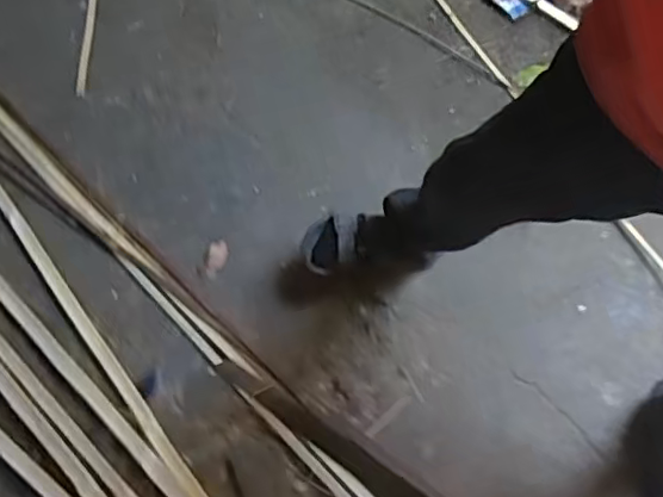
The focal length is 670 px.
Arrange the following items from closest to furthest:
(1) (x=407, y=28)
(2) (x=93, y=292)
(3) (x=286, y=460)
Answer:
(3) (x=286, y=460), (2) (x=93, y=292), (1) (x=407, y=28)

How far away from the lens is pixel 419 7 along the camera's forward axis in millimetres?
1363

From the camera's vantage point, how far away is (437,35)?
1.32 metres

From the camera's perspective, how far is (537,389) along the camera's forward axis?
3.435 feet

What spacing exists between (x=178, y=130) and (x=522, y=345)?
2.360ft

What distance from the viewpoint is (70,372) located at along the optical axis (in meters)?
1.15

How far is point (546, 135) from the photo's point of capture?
0.64 meters

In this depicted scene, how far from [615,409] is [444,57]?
71.9 centimetres

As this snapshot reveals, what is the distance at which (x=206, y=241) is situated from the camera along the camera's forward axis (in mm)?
1205

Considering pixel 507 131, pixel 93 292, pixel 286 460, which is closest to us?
pixel 507 131

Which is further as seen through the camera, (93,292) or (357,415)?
(93,292)

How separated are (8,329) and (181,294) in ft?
0.96

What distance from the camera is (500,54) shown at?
130.8cm

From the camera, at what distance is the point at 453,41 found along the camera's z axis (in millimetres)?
1315

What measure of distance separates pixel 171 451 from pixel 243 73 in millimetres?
703

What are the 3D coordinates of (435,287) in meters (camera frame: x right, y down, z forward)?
(0.179, 0.066, 1.126)

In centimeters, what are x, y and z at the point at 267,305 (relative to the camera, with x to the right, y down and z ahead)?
(-10.3, 9.6, 115.3)

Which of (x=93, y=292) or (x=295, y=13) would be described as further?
(x=295, y=13)

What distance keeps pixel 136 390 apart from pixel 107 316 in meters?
0.15

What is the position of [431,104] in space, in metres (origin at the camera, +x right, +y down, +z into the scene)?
(0.194, -0.276, 1.275)

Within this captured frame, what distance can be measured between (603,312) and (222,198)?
0.69 m

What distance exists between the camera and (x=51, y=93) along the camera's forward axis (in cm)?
142.8

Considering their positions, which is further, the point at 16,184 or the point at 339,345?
the point at 16,184
